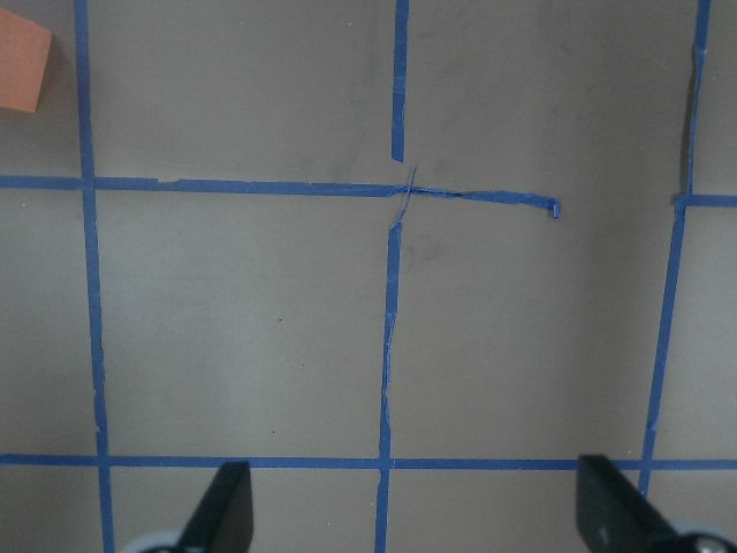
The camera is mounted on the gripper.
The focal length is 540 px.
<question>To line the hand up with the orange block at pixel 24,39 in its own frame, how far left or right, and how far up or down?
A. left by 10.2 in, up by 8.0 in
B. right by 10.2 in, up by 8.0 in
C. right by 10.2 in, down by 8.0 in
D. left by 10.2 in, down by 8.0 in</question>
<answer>A. left by 10.2 in, up by 8.0 in</answer>
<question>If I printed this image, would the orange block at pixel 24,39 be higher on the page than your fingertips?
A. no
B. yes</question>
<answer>B. yes</answer>
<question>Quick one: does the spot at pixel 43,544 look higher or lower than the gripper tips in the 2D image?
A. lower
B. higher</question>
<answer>A. lower</answer>
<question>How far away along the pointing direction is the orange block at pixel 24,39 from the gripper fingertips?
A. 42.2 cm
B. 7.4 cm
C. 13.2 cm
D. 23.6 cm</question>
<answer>D. 23.6 cm</answer>
